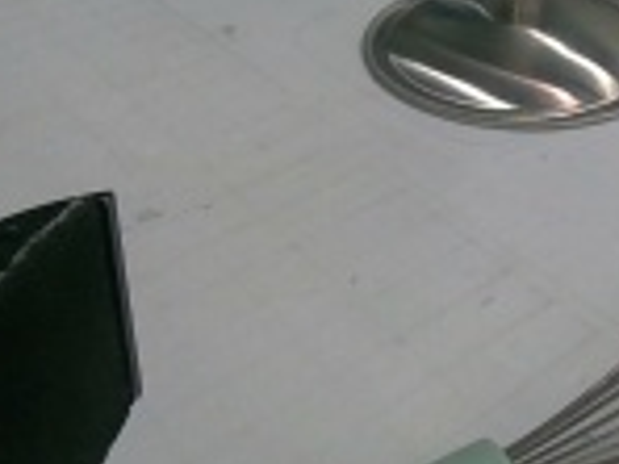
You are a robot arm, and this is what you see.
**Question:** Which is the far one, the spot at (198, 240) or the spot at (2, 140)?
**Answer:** The spot at (2, 140).

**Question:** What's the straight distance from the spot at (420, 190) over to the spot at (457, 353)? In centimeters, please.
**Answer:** 8.3 cm.

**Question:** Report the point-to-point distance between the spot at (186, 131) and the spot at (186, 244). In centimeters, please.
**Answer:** 7.4 cm.

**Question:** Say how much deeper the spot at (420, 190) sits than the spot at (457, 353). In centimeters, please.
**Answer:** 6.4 cm.

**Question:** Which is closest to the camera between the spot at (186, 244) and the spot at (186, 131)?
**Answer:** The spot at (186, 244).

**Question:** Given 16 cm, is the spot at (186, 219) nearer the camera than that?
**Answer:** No.

